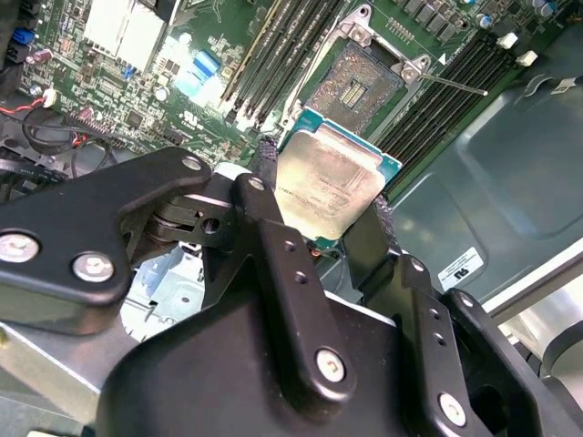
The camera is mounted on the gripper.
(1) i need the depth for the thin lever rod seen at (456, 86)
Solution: Around 25.6cm
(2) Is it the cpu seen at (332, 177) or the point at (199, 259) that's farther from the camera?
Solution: The point at (199, 259)
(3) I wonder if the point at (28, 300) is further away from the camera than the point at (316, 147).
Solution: No
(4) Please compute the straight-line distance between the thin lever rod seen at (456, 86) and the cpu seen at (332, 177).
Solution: Around 17.4cm
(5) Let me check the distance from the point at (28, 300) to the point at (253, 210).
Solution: Around 5.4cm
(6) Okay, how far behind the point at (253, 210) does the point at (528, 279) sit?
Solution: Around 7.6cm
